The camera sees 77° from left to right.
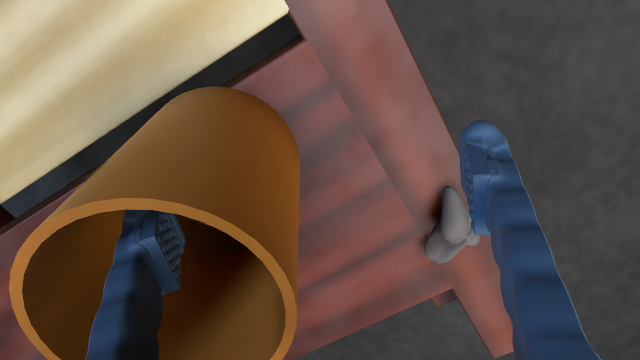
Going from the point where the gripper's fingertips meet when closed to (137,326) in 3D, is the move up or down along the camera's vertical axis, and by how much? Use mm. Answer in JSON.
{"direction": "down", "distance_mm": 38}

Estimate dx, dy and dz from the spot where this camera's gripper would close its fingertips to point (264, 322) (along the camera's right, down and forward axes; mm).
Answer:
(-22, 61, 2)

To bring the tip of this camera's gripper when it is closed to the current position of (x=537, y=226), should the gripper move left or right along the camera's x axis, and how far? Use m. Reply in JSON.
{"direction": "right", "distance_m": 0.061}

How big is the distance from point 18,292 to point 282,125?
0.146m

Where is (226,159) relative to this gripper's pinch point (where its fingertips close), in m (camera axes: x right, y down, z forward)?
(-0.034, -0.010, -0.021)

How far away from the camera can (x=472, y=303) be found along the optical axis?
32.3 centimetres

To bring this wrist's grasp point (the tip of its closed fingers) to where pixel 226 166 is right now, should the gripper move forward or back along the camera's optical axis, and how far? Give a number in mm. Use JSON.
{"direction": "back", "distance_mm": 25}

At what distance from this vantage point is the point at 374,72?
23.4 cm

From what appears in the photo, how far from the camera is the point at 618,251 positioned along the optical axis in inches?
48.46

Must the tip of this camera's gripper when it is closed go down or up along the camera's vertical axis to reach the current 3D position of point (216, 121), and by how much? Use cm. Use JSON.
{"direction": "up", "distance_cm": 2.9}

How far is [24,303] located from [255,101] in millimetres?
143

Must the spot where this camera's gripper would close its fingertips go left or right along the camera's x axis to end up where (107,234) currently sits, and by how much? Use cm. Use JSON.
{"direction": "left", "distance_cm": 10.2}

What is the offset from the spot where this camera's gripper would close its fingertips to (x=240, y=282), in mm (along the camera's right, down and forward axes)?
(-41, 54, 42)

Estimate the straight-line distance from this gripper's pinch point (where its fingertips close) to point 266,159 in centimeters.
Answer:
2.5

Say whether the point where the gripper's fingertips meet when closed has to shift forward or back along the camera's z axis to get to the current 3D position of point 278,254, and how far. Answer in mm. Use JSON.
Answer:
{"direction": "back", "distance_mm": 40}

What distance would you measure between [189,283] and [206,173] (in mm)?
103

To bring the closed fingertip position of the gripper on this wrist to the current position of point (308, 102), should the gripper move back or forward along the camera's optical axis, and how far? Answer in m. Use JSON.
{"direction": "forward", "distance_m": 0.064}

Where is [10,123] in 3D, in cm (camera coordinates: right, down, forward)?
(-18.6, -3.4, 24.0)

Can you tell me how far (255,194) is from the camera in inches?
5.88

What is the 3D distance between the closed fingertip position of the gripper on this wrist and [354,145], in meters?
0.085
